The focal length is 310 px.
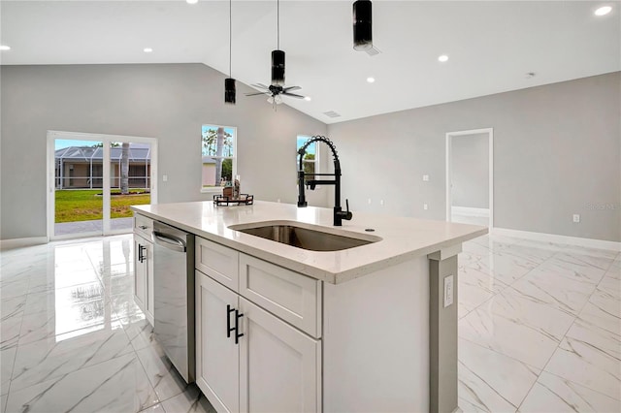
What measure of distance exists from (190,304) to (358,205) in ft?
23.9

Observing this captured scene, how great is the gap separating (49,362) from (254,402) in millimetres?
1627

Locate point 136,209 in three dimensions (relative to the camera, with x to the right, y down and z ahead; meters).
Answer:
(-1.29, 0.03, 2.30)

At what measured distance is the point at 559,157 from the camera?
17.1 ft

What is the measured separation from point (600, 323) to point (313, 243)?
2.41m

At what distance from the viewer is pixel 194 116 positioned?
6719 millimetres

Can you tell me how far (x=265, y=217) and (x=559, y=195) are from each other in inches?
219

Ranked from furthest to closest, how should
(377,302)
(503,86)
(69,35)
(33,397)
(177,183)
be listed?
(177,183), (503,86), (69,35), (33,397), (377,302)

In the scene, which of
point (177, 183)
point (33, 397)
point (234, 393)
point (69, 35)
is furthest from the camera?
point (177, 183)

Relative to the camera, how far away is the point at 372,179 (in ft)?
26.7

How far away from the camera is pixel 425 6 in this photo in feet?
13.1

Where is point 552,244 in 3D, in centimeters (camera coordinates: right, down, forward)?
(397, 63, 511)

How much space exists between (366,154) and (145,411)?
7438 mm

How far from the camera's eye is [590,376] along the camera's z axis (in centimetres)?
176

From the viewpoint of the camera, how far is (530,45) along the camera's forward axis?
4.33 meters

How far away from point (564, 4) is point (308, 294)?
15.5 feet

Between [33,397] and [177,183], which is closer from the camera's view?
[33,397]

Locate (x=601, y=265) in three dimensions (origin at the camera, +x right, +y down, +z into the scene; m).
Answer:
(3.68, 0.74, 3.94)

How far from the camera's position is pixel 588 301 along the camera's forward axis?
9.11 ft

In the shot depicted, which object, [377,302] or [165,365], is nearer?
[377,302]

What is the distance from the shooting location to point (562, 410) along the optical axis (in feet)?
4.95

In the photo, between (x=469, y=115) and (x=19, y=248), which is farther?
(x=469, y=115)

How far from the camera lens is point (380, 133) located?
7820 mm
